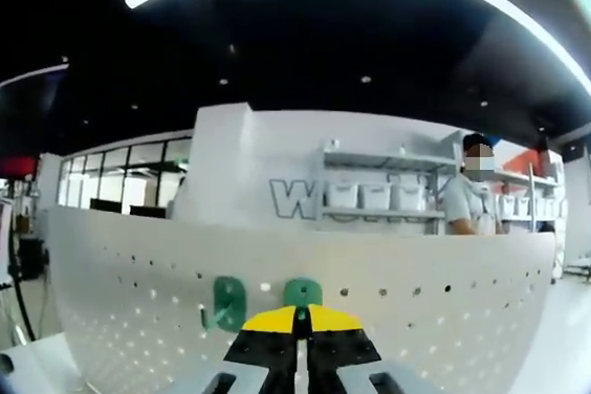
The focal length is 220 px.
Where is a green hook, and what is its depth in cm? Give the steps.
Pixel: (302, 291)
Edge pixels: (284, 292), (322, 292)
Size in the image = 322 − 284 = 38 px
Real size ≈ 2.4 cm
Distance from the camera = focal length × real size ÷ size in the image = 220 × 2.4 ÷ 38 = 13.9 cm
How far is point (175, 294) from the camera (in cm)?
14.6
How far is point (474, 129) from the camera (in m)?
2.466
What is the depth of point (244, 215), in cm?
269.7
